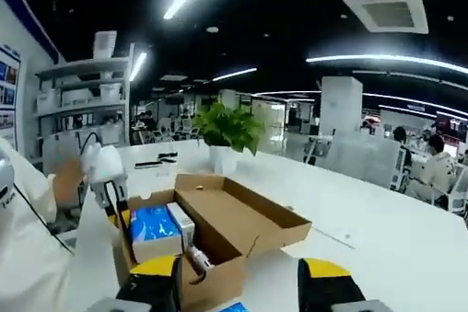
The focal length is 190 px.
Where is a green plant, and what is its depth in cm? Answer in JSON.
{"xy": [225, 127], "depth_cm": 85.0}
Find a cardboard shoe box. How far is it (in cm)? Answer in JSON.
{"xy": [241, 225], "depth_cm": 35.4}
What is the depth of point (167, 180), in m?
0.798
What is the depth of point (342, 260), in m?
0.341
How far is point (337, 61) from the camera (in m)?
3.409
